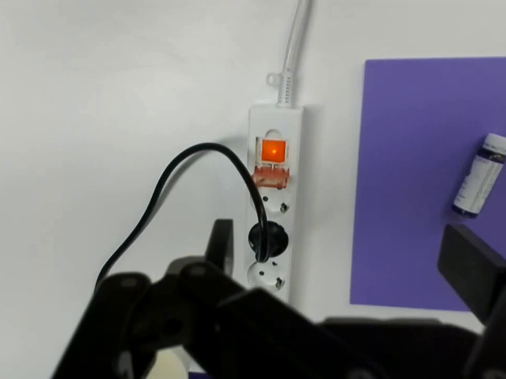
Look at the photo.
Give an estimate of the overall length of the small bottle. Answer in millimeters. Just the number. 78
